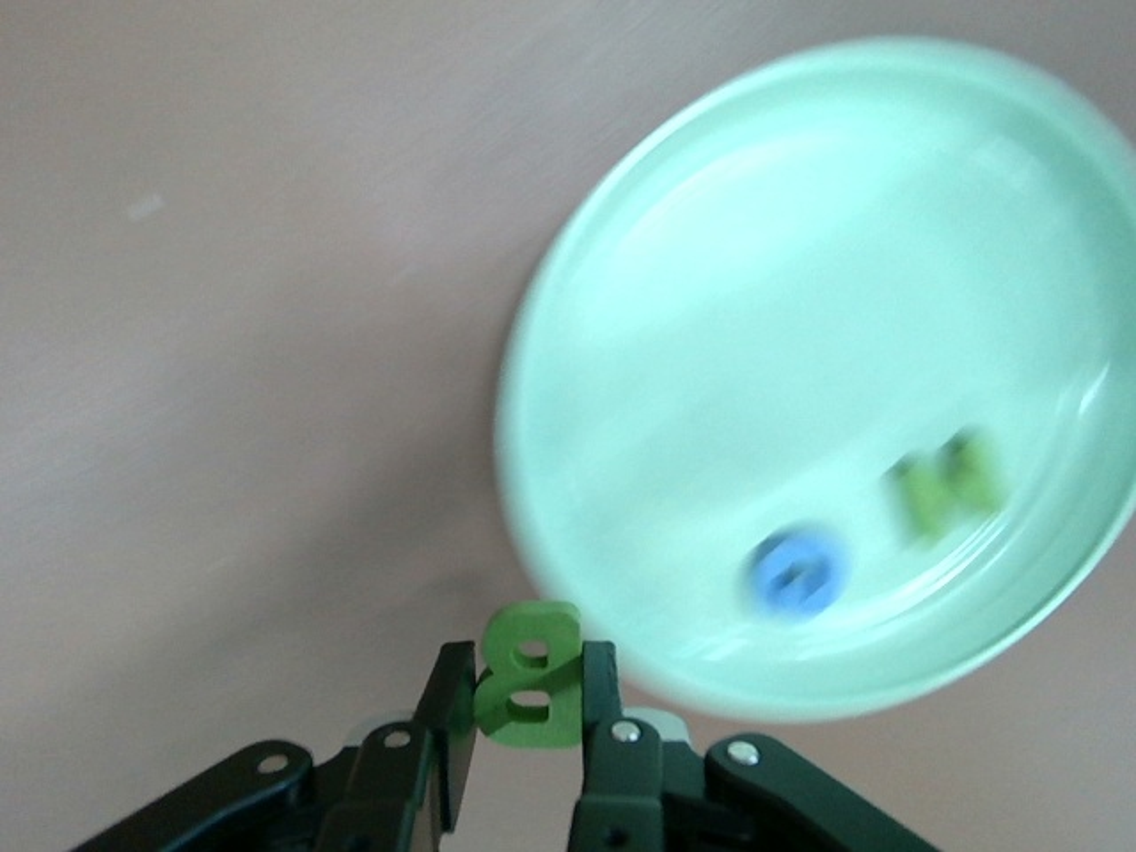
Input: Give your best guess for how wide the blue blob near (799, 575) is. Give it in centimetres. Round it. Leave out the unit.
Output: 3
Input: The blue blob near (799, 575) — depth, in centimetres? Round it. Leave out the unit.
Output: 23
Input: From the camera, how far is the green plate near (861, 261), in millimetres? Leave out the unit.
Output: 207
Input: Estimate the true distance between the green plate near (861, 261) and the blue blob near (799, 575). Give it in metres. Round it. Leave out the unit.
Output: 0.10
